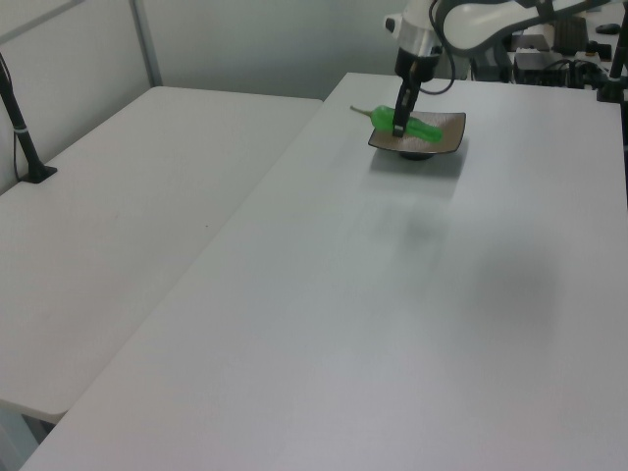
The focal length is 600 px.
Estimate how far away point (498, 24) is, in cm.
88.0
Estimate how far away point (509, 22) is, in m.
0.875
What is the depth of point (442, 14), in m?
0.912
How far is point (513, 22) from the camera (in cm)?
87.3
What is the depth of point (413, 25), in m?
1.024
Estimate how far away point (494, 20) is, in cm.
87.8
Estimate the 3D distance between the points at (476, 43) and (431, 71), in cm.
18.0
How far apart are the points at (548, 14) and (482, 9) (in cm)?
9.2
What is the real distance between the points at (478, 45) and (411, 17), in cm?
16.1
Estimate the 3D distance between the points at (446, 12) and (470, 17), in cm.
3.8
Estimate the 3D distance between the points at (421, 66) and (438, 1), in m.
0.120
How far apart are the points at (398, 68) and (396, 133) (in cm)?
13.5
